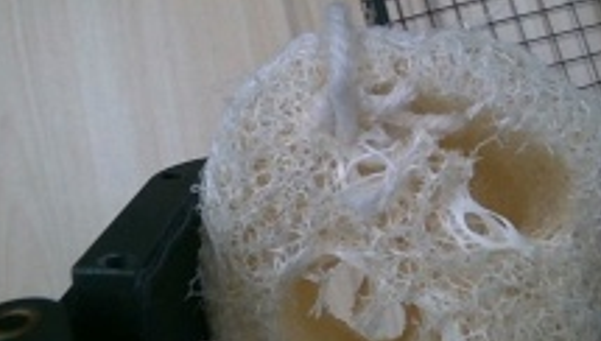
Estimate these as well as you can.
(1) which one is more distant the surface at (x=107, y=283) or the surface at (x=582, y=37)
Solution: surface at (x=582, y=37)
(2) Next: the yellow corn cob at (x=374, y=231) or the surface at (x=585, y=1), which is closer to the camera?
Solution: not found
(3) Is it the case that the surface at (x=250, y=57) lies farther from the camera than the surface at (x=417, y=65)? True or false?
Solution: true
